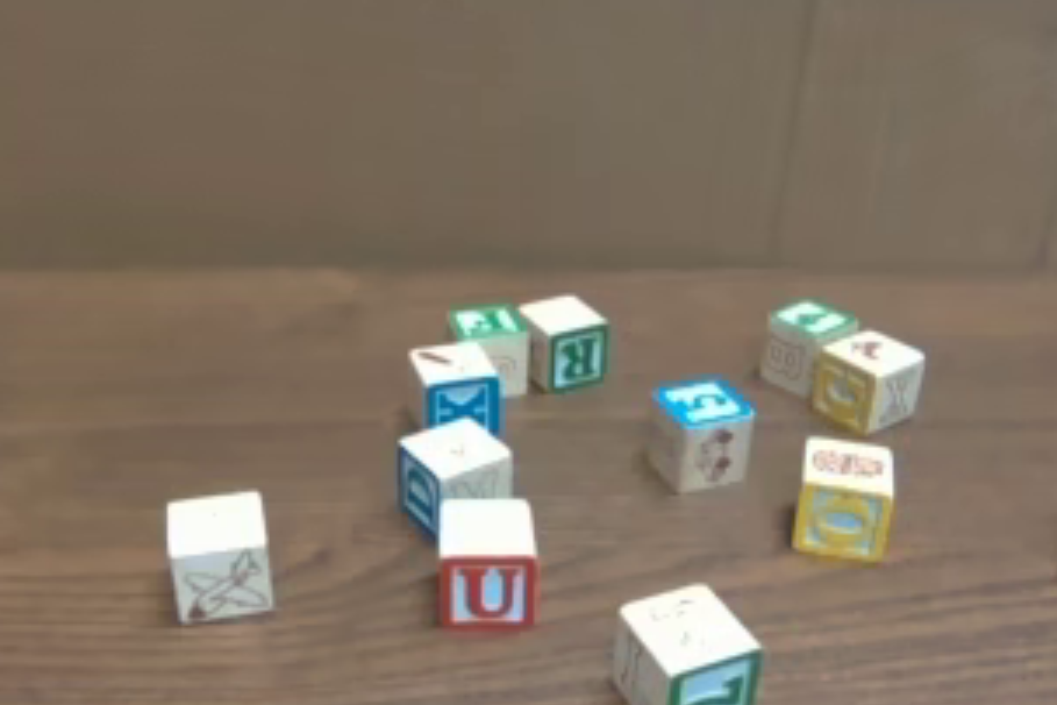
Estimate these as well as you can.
Quick check: the white cube @ 221,542 wider than 50 millimetres?

No

Please work out how wide the blue-edged cube @ 699,420 is. Report lengths in mm.

36 millimetres

Which sits closer to the camera, the blue-edged cube @ 699,420 or the white cube @ 221,542, in this frame?

The white cube

